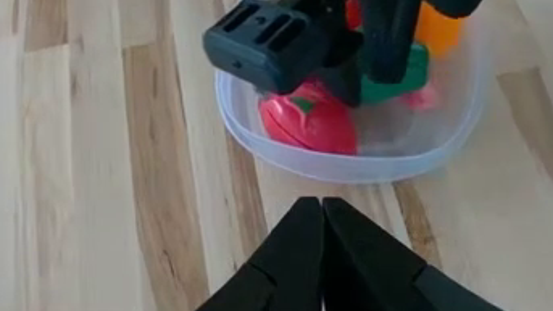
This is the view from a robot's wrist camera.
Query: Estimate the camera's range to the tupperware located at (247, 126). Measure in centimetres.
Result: approximately 37.8cm
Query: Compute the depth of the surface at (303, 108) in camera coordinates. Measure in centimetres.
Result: approximately 33.2cm
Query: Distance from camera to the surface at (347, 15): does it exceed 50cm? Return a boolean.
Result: false
